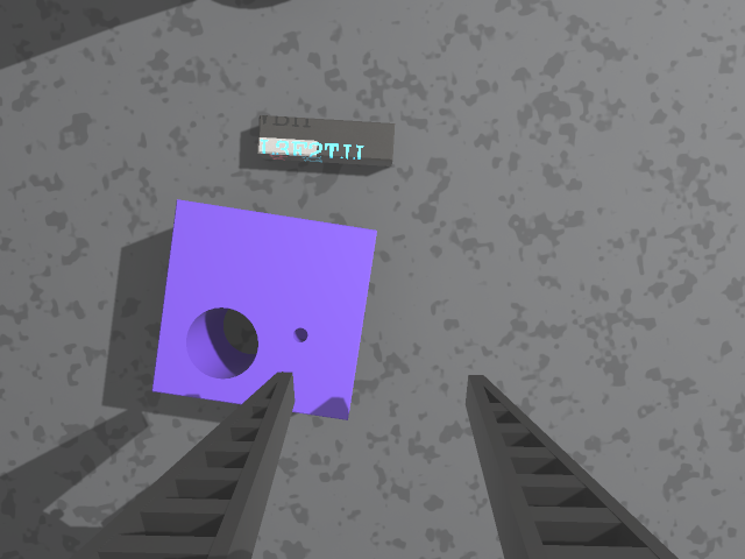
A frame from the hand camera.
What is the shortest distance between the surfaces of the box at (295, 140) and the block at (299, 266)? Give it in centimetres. 3.0
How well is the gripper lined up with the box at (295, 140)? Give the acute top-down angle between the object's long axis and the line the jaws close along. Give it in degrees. 3
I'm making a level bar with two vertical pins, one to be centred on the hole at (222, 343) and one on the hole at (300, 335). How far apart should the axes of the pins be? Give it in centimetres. 3.2
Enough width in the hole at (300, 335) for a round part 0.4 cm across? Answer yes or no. yes
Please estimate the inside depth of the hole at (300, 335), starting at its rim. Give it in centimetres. 0.7
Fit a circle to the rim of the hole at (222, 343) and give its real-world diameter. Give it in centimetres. 3.0
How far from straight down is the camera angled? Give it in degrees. 3
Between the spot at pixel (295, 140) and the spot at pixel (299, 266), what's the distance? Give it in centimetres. 6.8
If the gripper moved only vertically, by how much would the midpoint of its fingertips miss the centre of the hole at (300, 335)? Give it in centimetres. 3.3
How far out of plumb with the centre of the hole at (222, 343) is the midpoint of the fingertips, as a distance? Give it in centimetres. 6.4
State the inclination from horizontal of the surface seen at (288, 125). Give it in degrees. 0
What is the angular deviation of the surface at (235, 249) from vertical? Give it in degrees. 90
